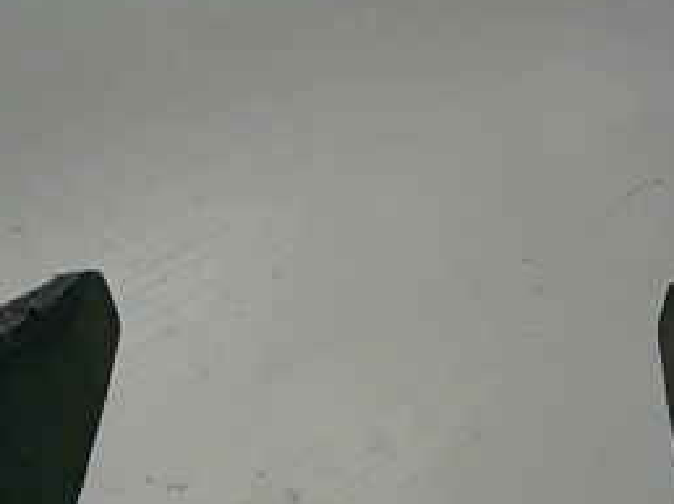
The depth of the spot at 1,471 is 11.7 cm.
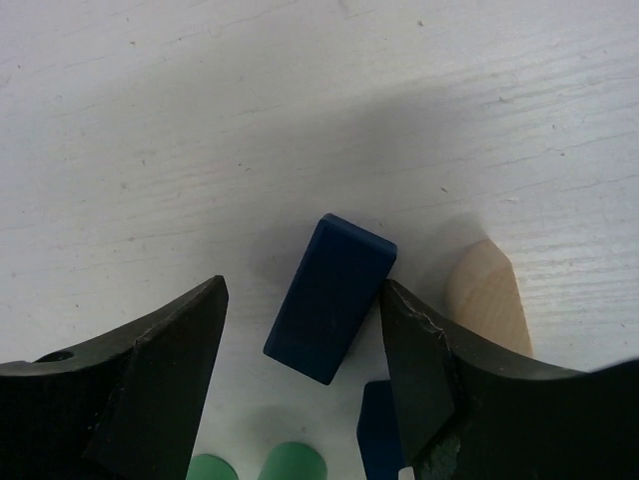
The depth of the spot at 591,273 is 13.5 cm.
